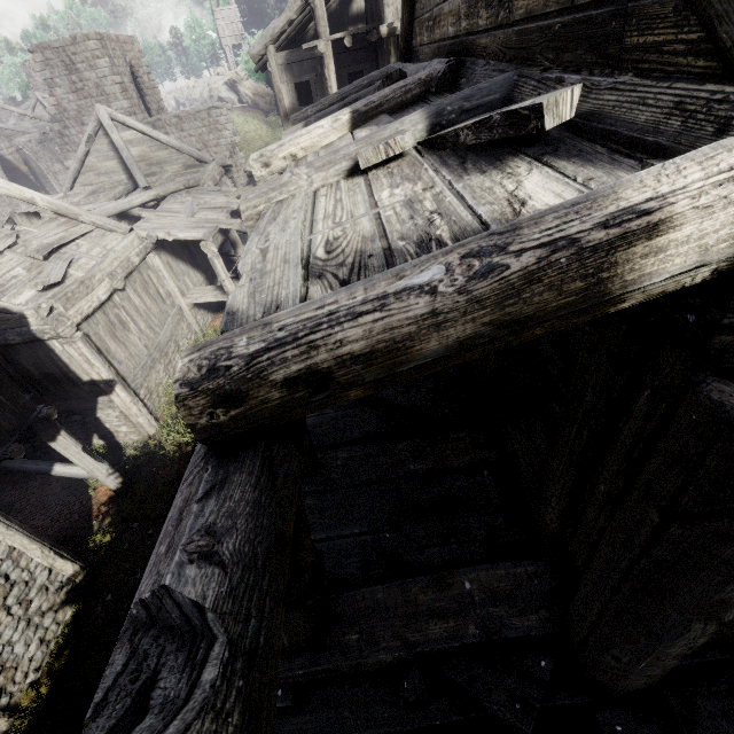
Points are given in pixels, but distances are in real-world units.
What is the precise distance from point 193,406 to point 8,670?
30.1ft

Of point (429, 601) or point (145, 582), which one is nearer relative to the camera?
point (145, 582)

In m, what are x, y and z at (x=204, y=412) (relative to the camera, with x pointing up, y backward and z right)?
(-0.17, -1.34, -0.59)

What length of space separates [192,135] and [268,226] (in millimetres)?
30220

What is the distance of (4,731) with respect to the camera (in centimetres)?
610

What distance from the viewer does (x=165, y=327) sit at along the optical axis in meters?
13.2

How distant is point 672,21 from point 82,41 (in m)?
32.4

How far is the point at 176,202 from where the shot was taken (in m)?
14.7

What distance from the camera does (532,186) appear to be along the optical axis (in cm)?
168

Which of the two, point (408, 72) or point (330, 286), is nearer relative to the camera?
point (330, 286)

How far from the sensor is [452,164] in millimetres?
2260

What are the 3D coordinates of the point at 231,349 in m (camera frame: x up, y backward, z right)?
(0.06, -1.32, -0.49)

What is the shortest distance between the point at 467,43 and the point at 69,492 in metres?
14.3

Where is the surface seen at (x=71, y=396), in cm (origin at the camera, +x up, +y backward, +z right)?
(-85, -1068, -859)

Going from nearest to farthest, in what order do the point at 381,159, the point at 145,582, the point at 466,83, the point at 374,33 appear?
the point at 145,582 → the point at 381,159 → the point at 466,83 → the point at 374,33

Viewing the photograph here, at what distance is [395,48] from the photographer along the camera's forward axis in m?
12.5

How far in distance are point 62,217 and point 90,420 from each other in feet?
22.1

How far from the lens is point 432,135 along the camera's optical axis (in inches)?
104

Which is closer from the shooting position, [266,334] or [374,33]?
[266,334]

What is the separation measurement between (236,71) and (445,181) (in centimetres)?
5938

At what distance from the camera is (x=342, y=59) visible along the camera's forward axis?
15.9 meters

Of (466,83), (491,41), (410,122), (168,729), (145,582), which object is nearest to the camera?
(168,729)

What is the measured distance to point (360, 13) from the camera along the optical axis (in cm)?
1834
